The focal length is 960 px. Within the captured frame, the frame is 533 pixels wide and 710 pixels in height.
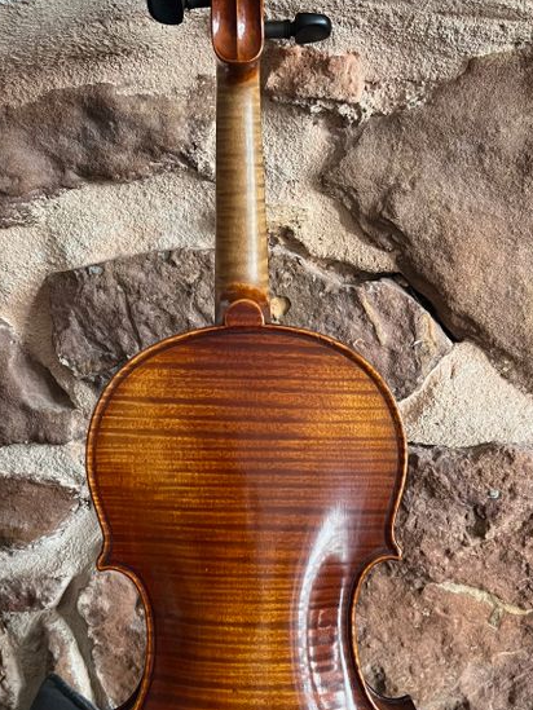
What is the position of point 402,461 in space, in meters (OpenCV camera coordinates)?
(0.10, 0.08, 0.73)

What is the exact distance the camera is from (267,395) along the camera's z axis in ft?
2.33

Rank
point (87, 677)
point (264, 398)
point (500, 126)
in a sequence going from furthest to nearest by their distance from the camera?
point (87, 677) > point (500, 126) > point (264, 398)

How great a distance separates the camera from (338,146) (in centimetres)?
95

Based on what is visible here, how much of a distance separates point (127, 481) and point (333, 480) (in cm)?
15

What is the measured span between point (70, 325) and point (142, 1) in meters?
0.32

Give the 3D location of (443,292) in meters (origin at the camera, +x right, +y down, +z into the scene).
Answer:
(0.17, -0.06, 0.93)

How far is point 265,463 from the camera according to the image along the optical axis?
71 centimetres

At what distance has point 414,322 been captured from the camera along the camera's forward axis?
950 millimetres

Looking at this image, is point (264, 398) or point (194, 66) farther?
point (194, 66)

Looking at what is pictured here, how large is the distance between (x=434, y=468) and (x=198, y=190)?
367 millimetres

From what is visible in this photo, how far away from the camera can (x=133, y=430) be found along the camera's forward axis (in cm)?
72

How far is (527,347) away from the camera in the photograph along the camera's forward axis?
0.93 metres

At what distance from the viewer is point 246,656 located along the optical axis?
0.71 meters

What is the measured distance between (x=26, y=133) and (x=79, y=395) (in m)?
0.27

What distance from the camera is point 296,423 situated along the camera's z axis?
71 centimetres

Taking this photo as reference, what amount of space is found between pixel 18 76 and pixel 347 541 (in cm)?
58

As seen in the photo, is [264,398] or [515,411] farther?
[515,411]

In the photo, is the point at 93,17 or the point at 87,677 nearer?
the point at 93,17

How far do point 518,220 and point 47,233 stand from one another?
48 centimetres

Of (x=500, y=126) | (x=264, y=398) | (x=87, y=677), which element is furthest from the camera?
(x=87, y=677)

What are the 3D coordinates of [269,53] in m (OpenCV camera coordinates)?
(0.00, -0.29, 0.94)

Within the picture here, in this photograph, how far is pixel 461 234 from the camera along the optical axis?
3.00 feet
